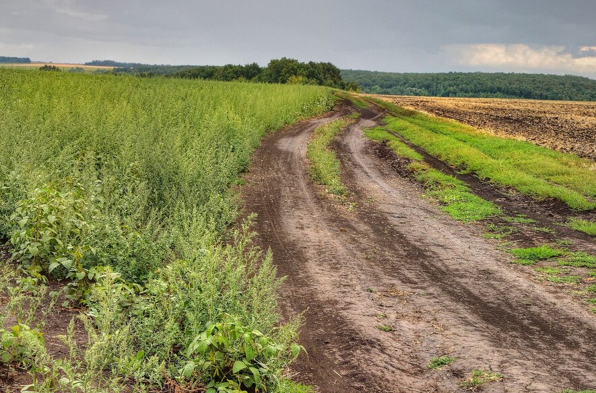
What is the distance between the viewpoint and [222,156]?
14.7 metres

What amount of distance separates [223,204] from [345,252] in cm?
234

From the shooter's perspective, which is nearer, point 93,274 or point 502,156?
point 93,274

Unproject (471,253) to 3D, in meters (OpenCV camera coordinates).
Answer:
(3.14, 1.03, 9.77)

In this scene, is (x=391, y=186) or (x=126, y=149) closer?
(x=126, y=149)

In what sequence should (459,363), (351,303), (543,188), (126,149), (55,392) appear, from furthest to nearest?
(543,188)
(126,149)
(351,303)
(459,363)
(55,392)

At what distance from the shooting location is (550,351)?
610cm

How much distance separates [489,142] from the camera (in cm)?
2387

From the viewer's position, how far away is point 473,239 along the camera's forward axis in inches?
421

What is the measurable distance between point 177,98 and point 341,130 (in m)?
9.65

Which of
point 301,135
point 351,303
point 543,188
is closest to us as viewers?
point 351,303

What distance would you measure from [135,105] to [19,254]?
46.0ft

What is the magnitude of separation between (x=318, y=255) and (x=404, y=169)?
971cm

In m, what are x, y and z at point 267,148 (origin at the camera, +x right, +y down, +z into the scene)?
(-1.23, -1.90, 21.11)

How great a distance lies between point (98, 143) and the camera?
1225 cm

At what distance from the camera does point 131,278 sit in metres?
6.26

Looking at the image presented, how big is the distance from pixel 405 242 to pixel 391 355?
14.7 ft

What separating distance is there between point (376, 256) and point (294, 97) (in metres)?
29.1

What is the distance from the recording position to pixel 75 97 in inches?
731

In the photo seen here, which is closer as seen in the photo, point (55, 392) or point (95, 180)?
point (55, 392)

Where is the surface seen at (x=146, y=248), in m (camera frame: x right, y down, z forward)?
(-1.86, 0.64, 6.53)

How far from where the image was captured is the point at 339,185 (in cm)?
1471

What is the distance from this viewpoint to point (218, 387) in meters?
4.48
